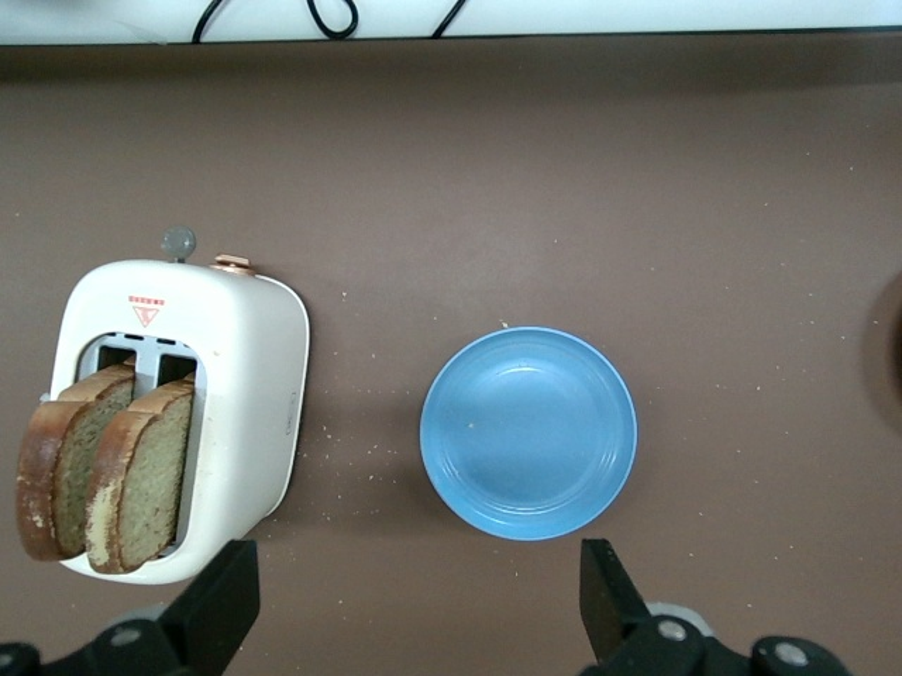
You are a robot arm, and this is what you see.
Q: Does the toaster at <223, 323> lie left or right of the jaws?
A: left
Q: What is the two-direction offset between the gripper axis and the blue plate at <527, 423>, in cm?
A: right 7.8, down 4.4
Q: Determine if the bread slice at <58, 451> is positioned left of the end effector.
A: Yes.
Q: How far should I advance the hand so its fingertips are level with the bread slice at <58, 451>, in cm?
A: 13.2
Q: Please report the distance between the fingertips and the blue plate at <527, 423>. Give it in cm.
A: 36.3
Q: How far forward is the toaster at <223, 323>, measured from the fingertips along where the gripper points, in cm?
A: 20.3
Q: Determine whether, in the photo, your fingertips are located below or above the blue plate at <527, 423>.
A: Below.
